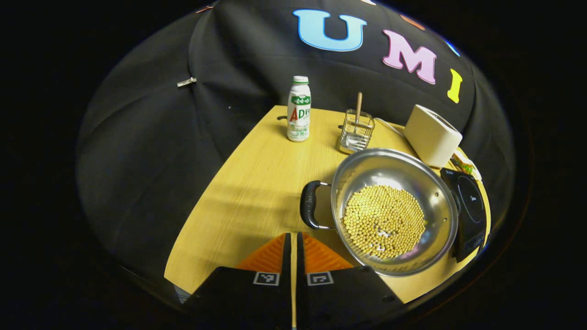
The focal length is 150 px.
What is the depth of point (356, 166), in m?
0.26
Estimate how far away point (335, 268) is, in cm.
7.6
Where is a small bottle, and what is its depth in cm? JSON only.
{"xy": [298, 99], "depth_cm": 30.6}
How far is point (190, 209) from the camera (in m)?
0.59
